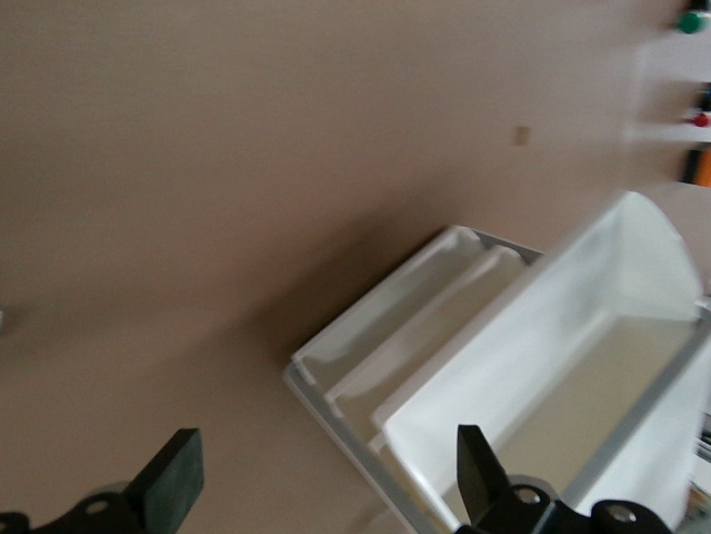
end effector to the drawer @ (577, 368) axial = 20.5 centimeters
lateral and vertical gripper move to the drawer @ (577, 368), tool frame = Right 19.9 centimeters, down 4.0 centimeters
